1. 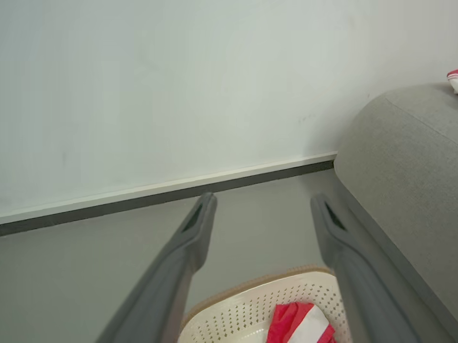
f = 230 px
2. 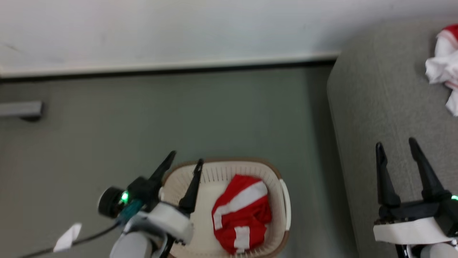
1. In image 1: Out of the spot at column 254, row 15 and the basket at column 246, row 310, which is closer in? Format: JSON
{"value": "basket at column 246, row 310"}
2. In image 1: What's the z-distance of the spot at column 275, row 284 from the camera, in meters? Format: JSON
{"value_m": 0.370}
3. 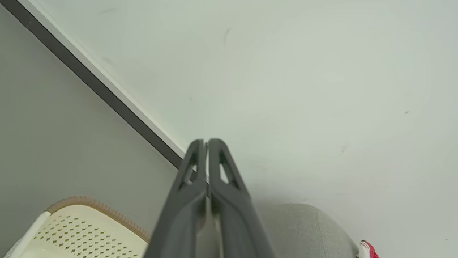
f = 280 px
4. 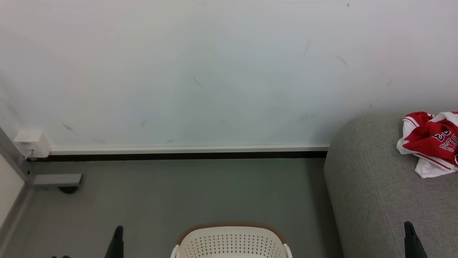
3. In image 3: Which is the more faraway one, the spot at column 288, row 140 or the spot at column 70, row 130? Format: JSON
{"value": "spot at column 288, row 140"}
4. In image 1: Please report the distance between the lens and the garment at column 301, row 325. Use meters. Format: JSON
{"value_m": 0.388}
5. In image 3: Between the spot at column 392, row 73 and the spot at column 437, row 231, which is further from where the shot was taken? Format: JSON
{"value": "spot at column 437, row 231"}
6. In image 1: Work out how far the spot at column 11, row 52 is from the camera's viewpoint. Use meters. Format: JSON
{"value_m": 0.398}
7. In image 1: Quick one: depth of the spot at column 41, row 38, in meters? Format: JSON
{"value_m": 0.396}
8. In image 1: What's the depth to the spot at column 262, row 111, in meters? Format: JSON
{"value_m": 0.580}
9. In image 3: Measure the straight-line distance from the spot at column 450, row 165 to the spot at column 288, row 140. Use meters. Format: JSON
{"value_m": 0.430}
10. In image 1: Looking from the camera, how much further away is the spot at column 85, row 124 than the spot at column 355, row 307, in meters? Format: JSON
{"value_m": 0.440}
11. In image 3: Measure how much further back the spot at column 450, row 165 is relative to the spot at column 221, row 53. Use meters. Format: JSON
{"value_m": 0.140}
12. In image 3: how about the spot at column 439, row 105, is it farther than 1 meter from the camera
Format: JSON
{"value": false}
